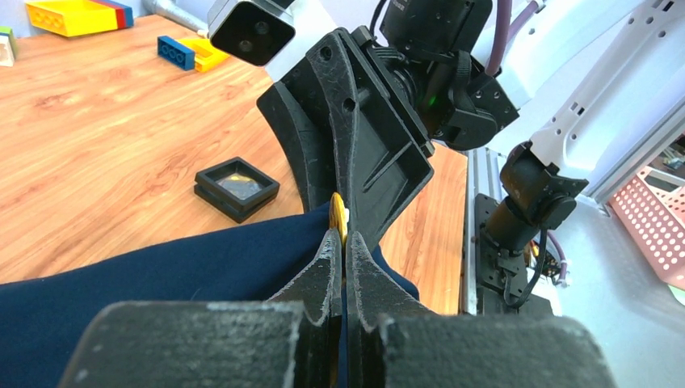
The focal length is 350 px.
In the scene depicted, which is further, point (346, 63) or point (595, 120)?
point (595, 120)

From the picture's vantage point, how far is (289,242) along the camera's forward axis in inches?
6.89

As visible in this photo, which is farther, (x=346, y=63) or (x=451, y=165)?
(x=451, y=165)

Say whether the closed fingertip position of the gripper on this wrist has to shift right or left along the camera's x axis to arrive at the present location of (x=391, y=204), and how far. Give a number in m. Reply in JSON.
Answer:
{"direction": "right", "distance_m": 0.025}

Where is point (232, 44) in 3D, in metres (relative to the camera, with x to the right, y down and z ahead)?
(-0.074, -0.097, 0.221)

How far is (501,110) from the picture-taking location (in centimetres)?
30.1

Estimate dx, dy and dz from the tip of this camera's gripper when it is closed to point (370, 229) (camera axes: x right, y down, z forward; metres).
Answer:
(0.012, -0.001, 0.025)

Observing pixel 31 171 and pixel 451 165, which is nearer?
pixel 31 171

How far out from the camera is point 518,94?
0.964 feet

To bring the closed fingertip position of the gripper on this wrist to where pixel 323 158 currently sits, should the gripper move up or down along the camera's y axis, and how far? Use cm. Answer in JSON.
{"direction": "up", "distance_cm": 4.1}

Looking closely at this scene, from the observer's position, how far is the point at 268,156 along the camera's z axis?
48.9 cm

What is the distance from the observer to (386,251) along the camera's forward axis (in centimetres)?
42.4

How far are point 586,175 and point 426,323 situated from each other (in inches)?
17.83

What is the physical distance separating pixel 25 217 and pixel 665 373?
716mm

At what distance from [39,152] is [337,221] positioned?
1.283 feet

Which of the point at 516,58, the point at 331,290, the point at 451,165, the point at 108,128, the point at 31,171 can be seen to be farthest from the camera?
the point at 451,165

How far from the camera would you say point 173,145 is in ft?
1.444

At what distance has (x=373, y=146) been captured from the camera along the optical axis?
20.1cm

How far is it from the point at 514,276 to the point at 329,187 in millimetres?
353

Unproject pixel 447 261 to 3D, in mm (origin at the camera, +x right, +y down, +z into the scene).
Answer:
(126, 82, 446)

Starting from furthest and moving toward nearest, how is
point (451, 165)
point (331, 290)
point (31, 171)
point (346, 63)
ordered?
point (451, 165) > point (31, 171) > point (346, 63) > point (331, 290)

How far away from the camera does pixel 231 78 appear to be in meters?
0.618

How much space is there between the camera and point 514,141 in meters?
0.740

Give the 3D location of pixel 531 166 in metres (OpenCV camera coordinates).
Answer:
(0.222, -0.037, 0.421)

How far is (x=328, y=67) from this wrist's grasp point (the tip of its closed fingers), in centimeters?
9.9

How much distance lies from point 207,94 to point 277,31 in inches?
15.11

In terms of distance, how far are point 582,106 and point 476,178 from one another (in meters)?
0.280
